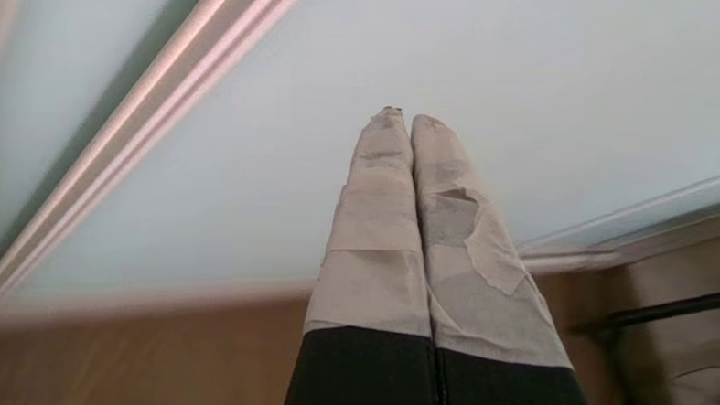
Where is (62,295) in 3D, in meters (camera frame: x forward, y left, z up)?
(0.768, 0.386, -0.121)

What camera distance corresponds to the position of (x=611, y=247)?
5.476 feet

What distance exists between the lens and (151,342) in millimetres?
898

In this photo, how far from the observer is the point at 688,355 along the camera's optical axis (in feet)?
5.27

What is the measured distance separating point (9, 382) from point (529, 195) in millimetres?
704

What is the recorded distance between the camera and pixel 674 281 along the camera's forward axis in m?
1.62

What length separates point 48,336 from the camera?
2.649ft

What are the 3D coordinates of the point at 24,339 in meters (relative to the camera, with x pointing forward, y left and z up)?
(0.788, 0.447, -0.182)

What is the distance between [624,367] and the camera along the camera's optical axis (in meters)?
1.64

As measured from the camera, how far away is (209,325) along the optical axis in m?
0.97

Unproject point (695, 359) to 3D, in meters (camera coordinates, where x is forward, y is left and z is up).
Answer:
(1.592, -0.890, -0.415)

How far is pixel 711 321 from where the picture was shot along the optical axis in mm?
1577

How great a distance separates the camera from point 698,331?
1.60 meters

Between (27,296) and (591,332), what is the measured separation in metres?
1.34
